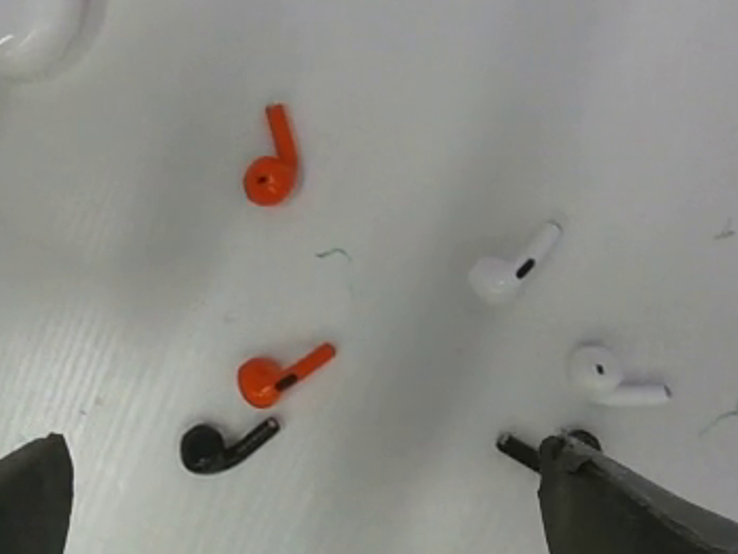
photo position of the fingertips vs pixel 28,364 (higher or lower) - Lower.
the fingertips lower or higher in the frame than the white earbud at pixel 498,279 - Lower.
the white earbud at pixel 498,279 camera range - 25 centimeters.
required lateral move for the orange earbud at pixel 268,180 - Left.
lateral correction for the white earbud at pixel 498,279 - Right.
